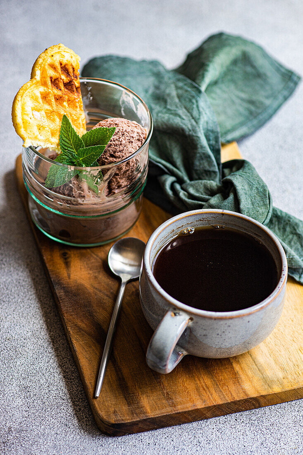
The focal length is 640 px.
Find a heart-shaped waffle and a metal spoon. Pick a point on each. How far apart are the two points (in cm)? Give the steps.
Heart-shaped waffle: pixel (49, 99), depth ~ 43.0 cm
Metal spoon: pixel (127, 272), depth ~ 44.0 cm
Difference in the image plane ~ 12.8 cm
Depth difference = 44.0 - 43.0 = 1.0 cm
Straight-line distance = sqrt(difference in the image plane**2 + depth difference**2) = sqrt(12.8**2 + 1.0**2) = 12.8 cm
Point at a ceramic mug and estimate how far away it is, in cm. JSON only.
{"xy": [202, 322], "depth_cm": 35.9}
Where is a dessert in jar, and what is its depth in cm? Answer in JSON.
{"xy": [57, 163], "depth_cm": 41.4}
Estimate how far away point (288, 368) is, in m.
0.40
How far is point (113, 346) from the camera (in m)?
0.41
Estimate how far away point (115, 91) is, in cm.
48.5
